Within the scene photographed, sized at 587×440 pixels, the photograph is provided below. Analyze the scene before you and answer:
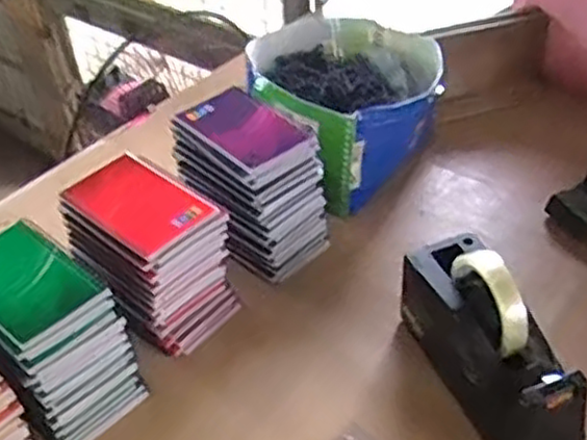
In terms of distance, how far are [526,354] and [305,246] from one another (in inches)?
11.55

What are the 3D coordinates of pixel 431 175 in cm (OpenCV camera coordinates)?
(17.4, -5.7, 94.3)

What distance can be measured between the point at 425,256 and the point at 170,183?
25.1 centimetres

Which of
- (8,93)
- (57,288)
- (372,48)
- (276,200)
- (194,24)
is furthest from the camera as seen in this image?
(8,93)

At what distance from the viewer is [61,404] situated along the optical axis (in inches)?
25.29

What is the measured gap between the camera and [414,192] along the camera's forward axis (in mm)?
915

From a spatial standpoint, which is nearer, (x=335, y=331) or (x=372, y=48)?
(x=335, y=331)

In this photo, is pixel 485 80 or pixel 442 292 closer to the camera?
pixel 442 292

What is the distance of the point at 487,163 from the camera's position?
97.4cm

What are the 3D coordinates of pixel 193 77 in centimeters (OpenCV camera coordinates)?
(-26.3, -37.4, 198.7)

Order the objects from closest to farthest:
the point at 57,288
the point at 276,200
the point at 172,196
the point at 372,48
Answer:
the point at 57,288 → the point at 172,196 → the point at 276,200 → the point at 372,48

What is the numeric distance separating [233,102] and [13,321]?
1.074ft

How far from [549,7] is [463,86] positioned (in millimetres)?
156

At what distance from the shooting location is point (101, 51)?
7.145 ft

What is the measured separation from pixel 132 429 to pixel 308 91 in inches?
18.09

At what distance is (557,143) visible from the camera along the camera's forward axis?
1.03m

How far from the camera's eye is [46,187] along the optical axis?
1008mm

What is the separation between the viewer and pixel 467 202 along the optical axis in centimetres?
92.4

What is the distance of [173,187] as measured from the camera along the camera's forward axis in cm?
70.2

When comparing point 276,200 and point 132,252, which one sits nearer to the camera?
point 132,252

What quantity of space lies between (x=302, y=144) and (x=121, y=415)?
0.32m

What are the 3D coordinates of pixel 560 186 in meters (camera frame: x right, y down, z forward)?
(0.331, -0.041, 0.919)

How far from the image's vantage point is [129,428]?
684 millimetres
